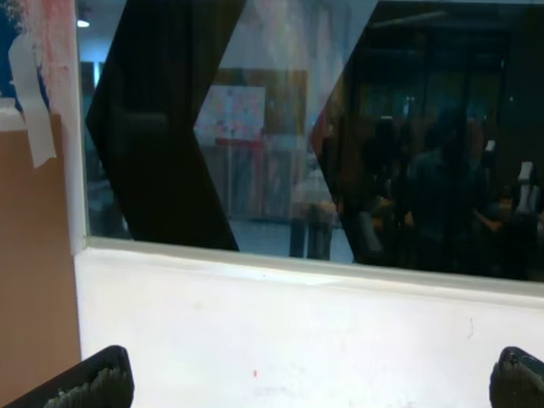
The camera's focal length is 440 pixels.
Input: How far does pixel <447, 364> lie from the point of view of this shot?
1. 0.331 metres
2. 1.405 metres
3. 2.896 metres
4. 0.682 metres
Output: 4
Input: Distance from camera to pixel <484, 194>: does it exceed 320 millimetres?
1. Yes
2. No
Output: 1
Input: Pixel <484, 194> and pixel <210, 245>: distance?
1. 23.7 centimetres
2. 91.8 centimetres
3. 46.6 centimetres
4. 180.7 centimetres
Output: 3
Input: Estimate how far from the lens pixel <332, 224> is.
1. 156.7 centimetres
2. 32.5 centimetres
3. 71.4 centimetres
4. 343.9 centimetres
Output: 3
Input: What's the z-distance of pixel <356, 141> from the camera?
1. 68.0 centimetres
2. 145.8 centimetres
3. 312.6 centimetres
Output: 1
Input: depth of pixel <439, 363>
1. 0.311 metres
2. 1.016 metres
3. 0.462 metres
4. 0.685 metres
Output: 4
